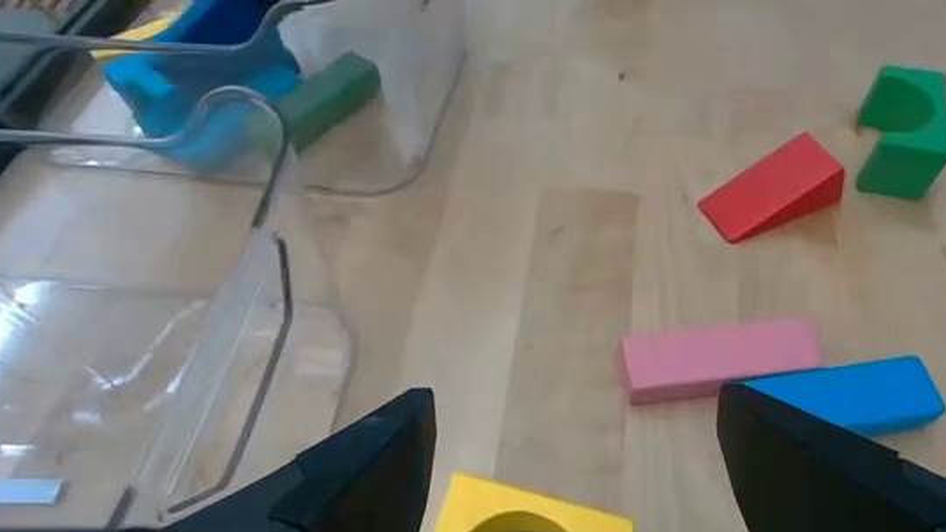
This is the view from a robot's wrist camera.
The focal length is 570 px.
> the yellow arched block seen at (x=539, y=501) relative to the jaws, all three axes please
left: 1 centimetre, down: 6 centimetres, forward: 5 centimetres
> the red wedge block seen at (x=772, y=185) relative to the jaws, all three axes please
right: 10 centimetres, up: 3 centimetres, forward: 17 centimetres
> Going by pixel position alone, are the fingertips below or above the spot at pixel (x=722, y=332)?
below
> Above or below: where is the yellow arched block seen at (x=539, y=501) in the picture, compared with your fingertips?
below
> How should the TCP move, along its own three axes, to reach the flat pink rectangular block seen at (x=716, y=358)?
right: 6 centimetres, down: 3 centimetres, forward: 10 centimetres
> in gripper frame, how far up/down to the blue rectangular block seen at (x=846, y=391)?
down: 4 centimetres
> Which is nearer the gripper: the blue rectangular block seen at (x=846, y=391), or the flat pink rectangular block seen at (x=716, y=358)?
the flat pink rectangular block
